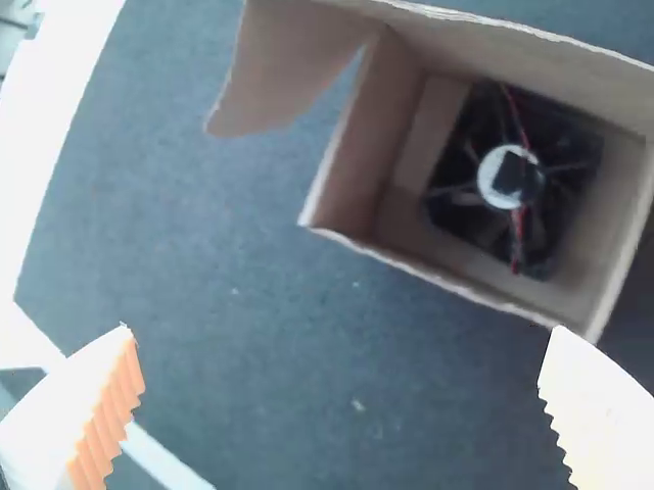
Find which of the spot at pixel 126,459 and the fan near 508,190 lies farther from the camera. I'd go with the spot at pixel 126,459.
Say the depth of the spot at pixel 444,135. Its depth is about 36.5 cm.
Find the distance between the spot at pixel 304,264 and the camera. That's 40.4 cm.
